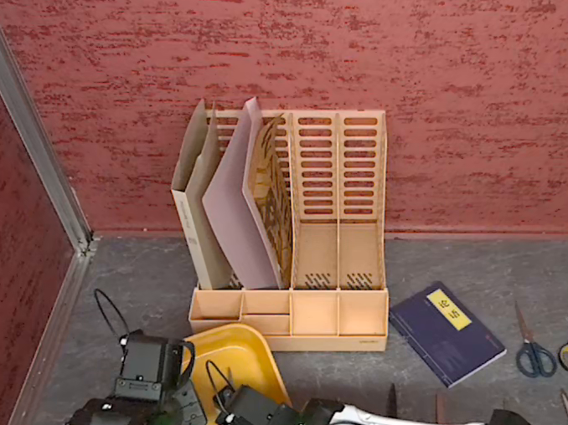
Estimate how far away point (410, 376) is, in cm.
102.9
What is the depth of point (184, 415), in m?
0.78
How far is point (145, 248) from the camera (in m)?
1.22
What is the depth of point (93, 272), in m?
1.19
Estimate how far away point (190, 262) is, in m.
0.98
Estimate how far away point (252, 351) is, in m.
0.97
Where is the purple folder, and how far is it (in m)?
(226, 202), 0.957 m
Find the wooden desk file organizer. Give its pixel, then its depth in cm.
(333, 296), 102.2 cm
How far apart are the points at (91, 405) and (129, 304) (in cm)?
54.3
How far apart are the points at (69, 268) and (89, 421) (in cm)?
74.5
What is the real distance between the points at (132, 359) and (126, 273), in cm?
55.5
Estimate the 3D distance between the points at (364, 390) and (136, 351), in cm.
44.2
